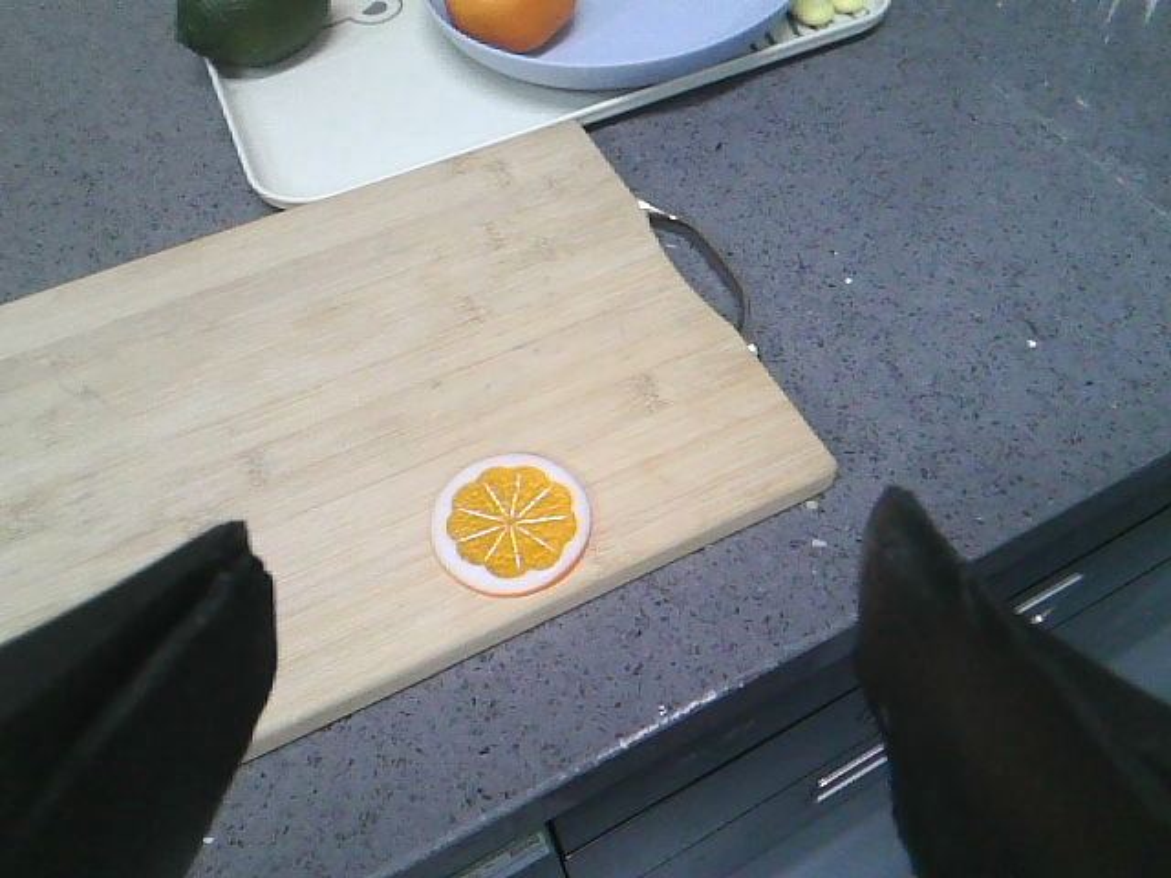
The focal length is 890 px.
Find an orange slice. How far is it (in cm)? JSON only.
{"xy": [509, 522], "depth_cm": 32.6}
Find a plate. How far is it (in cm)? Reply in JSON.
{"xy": [619, 44], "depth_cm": 52.7}
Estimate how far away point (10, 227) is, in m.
0.46
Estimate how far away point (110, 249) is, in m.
0.45
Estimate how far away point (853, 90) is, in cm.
49.3
